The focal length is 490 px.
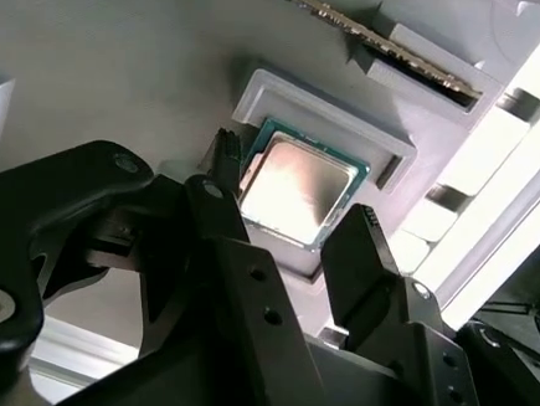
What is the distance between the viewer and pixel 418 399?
8.1 centimetres

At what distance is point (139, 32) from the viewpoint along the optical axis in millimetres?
151

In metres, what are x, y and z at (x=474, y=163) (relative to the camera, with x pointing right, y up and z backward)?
(0.074, 0.014, -0.180)

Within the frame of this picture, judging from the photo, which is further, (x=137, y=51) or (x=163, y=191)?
(x=137, y=51)

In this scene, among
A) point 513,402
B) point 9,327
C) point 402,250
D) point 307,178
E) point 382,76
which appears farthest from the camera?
point 402,250

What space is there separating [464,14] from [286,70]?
55 millimetres

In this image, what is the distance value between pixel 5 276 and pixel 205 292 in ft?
0.113

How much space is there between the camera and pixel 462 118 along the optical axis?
141mm

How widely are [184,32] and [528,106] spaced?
11.8 cm

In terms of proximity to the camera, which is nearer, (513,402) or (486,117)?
(513,402)

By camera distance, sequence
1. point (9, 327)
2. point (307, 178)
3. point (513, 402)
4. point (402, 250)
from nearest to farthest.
point (9, 327) → point (513, 402) → point (307, 178) → point (402, 250)

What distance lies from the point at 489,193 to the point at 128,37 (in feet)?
0.455

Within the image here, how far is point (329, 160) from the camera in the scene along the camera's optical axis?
15.7 cm

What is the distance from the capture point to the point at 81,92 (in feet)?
0.521

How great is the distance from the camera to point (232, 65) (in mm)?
156

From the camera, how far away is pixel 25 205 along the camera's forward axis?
0.268 ft

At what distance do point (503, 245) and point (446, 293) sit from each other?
0.100 feet

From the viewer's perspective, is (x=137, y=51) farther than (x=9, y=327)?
Yes

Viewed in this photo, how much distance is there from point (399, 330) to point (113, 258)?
62 mm

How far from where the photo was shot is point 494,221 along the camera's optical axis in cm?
19.3

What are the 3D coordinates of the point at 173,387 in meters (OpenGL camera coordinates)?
(-0.014, -0.026, -0.067)

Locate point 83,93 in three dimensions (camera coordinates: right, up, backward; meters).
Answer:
(-0.061, 0.035, -0.159)

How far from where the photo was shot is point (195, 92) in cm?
16.0
